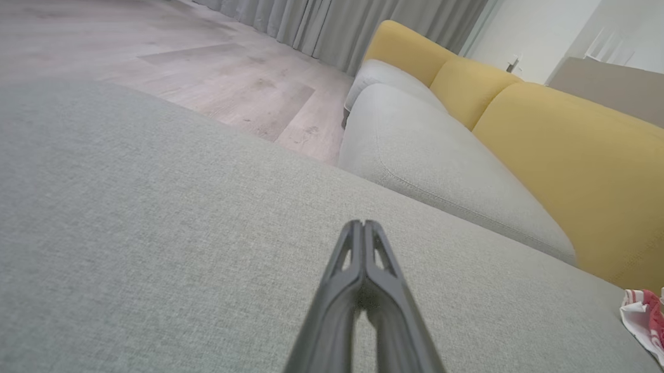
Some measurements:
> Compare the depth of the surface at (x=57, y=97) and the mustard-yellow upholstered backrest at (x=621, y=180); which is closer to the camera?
surface at (x=57, y=97)
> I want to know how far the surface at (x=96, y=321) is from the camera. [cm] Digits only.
15.0
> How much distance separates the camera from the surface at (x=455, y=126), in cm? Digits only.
121.2
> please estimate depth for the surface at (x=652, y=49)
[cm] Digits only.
134.2
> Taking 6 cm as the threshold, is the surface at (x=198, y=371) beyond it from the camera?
Yes.
